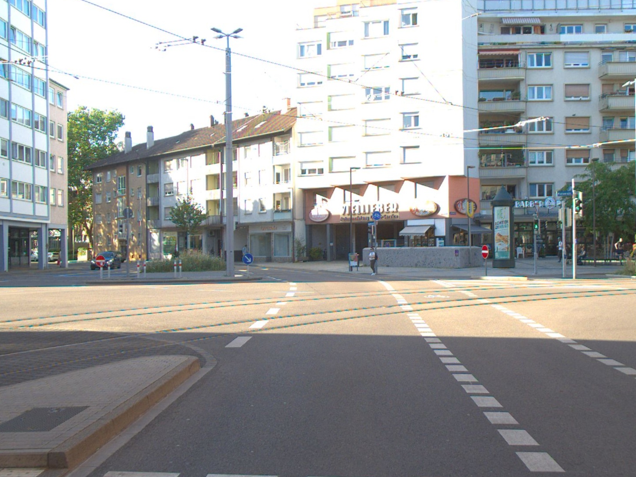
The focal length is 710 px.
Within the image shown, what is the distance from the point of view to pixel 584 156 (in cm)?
6236

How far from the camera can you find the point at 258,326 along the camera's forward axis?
46.2 ft

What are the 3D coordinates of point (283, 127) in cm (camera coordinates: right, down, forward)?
(-346, -1065, 7234)

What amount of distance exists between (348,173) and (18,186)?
2785 cm

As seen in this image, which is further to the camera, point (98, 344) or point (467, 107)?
point (467, 107)

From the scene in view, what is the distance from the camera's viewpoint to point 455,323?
14.2 meters

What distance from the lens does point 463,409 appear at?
6.85m

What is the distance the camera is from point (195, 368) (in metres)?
8.89

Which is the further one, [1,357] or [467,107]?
[467,107]

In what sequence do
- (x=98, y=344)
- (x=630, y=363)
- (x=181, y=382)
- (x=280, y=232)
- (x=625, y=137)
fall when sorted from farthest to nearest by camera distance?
(x=280, y=232), (x=625, y=137), (x=98, y=344), (x=630, y=363), (x=181, y=382)

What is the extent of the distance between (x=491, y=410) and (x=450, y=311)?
9812mm

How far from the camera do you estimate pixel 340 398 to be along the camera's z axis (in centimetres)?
732

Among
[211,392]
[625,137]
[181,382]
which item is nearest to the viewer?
[211,392]

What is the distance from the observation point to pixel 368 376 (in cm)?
864

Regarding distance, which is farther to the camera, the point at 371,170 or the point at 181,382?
the point at 371,170

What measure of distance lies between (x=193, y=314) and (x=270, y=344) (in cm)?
564

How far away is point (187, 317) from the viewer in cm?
1586

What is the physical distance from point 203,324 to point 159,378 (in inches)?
271

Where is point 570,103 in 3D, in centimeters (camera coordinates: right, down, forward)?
(2235, -1140, 6234)

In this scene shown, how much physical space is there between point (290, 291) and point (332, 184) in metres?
42.8

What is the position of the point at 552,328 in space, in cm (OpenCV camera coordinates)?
(442, 163, 1328)

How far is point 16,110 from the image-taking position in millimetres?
59053

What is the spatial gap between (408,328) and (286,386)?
5972mm
